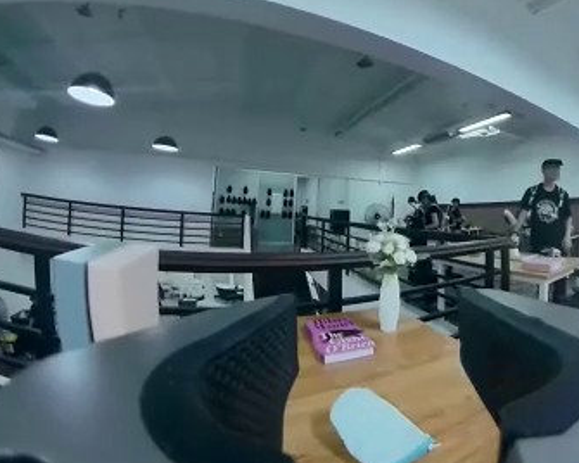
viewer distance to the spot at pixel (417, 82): 129 inches
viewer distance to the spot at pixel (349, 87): 156 inches
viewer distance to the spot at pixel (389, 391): 23 inches
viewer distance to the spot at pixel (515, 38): 52 inches
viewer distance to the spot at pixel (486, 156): 176 inches
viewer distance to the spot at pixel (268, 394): 3 inches
